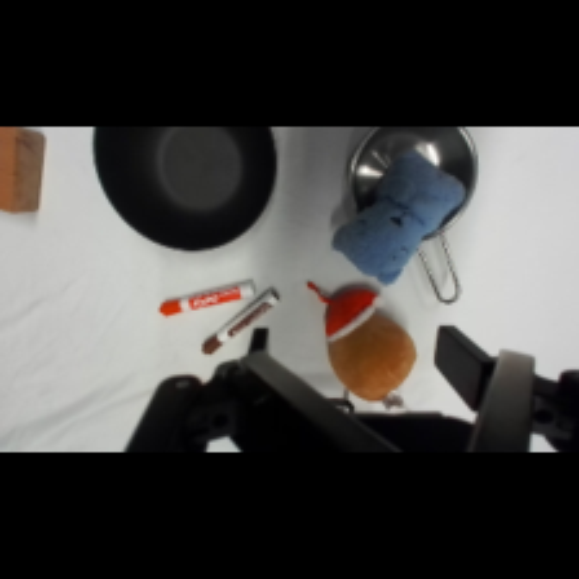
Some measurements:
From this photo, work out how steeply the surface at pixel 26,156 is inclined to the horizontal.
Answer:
88°
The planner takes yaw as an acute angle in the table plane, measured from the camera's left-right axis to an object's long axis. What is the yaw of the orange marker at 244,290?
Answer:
14°
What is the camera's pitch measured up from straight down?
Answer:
16°
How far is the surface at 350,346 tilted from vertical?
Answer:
43°
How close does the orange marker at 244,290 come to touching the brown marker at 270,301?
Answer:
0.9cm
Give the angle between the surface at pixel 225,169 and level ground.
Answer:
1°
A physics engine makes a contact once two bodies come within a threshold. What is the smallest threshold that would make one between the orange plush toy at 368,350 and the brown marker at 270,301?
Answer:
4.2cm
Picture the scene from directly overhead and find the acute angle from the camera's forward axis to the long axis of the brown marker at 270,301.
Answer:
55°
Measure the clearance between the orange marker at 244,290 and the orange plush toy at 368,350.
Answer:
7.0cm
